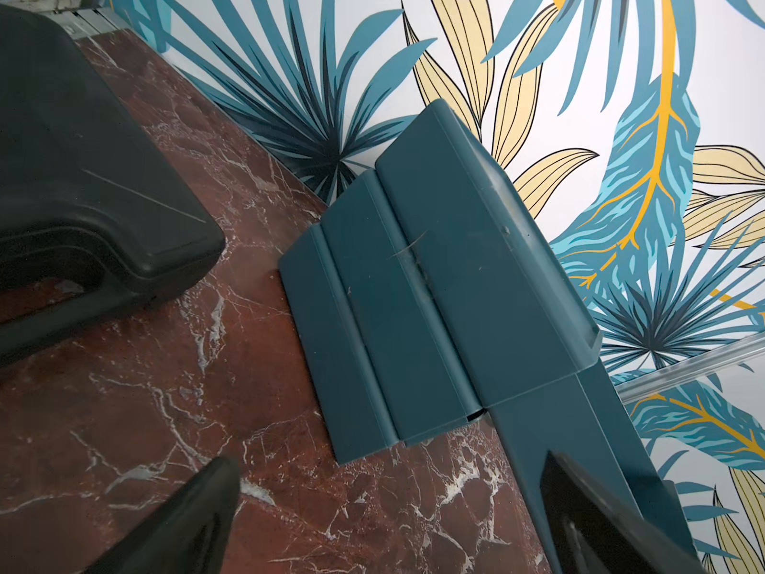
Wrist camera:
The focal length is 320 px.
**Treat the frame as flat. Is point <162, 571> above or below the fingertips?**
Below

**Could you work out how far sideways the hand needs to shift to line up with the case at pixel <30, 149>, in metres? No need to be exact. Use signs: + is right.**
-0.19

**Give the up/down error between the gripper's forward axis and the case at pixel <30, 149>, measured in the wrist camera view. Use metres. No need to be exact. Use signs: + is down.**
-0.07

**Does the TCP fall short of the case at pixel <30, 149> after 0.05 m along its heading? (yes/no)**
Yes

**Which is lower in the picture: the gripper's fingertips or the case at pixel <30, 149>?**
The gripper's fingertips

